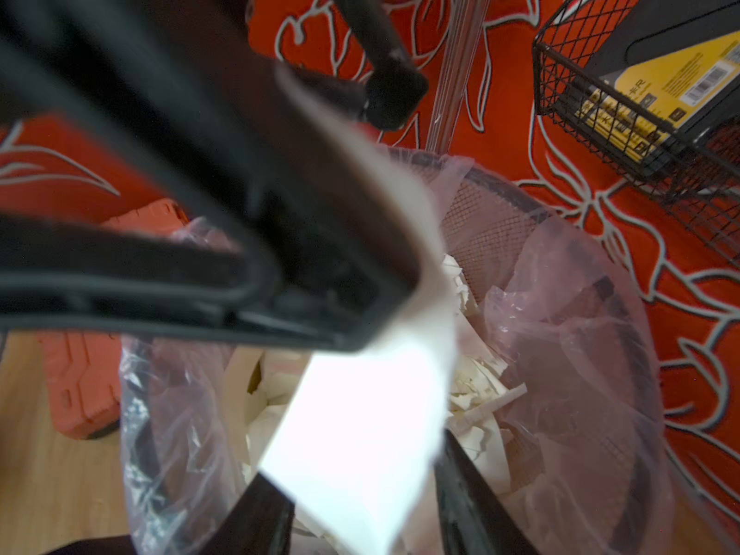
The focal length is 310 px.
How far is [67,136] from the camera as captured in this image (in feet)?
1.29

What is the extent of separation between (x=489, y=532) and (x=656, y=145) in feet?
0.77

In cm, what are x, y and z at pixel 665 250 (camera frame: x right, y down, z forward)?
(31.6, -2.7, 33.4)

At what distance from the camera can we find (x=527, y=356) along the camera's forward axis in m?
0.18

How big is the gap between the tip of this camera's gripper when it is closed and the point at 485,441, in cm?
12.8

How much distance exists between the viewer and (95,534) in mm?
307

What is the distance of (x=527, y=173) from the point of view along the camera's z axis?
46.5 centimetres

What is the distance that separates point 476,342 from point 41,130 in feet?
1.79

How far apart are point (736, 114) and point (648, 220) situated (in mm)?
199

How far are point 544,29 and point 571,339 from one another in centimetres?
19.5

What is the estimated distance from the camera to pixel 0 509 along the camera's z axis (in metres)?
0.31

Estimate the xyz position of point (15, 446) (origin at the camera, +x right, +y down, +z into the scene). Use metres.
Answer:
(-0.390, 0.173, 0.343)

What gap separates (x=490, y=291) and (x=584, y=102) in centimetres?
14.5

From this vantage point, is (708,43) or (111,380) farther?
(111,380)

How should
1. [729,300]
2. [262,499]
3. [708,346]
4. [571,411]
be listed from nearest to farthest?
1. [262,499]
2. [571,411]
3. [729,300]
4. [708,346]

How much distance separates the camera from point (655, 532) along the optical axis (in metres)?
0.11

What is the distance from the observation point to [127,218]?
1.485 ft

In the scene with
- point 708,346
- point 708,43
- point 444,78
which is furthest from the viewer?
point 444,78

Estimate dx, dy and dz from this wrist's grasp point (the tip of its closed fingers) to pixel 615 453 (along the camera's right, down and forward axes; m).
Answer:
(0.098, 0.017, 0.030)

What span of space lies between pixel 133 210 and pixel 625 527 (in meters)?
0.63

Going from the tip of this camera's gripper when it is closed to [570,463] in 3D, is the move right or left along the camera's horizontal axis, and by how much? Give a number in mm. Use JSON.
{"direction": "right", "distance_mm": 87}

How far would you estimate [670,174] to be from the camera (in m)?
0.19

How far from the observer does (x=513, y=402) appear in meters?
0.18

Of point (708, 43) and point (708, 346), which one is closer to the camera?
point (708, 43)

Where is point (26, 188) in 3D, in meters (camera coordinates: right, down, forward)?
(-0.464, -0.112, 0.412)

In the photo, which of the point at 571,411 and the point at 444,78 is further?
the point at 444,78

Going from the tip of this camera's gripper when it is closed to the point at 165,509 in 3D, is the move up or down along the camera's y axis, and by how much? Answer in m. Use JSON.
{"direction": "down", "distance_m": 0.022}
